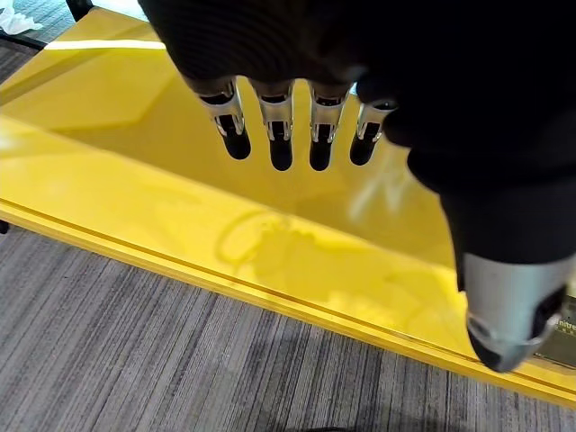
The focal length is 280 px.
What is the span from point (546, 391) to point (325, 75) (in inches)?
20.55

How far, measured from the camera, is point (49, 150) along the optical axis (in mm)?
425

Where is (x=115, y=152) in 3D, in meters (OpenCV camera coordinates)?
(-0.277, -0.124, 0.439)

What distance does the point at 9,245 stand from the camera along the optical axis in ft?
1.79

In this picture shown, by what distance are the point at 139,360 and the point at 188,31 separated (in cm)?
57.3

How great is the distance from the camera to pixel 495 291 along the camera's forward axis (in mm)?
65

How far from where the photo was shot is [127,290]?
54.0cm

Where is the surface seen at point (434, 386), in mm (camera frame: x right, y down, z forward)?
(276, 304, 552)

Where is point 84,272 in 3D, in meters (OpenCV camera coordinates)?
(-0.402, 0.077, 0.540)

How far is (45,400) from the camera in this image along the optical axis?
45.7cm

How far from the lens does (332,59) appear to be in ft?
0.20

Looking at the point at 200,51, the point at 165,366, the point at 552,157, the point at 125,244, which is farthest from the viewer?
the point at 165,366

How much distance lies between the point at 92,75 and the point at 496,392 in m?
0.97

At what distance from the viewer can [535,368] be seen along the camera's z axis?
0.38 meters

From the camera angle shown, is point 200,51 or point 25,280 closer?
point 200,51

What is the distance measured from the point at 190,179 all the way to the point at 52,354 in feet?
1.29

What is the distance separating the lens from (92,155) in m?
0.43

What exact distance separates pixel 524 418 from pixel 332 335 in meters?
0.41

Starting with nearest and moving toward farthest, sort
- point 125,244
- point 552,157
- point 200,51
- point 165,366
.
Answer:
point 552,157 → point 200,51 → point 125,244 → point 165,366

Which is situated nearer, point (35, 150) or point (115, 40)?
point (35, 150)

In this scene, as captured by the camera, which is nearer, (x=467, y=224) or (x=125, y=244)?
(x=467, y=224)

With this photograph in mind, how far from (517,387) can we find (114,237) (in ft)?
1.95

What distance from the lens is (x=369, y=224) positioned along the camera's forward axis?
0.44 meters
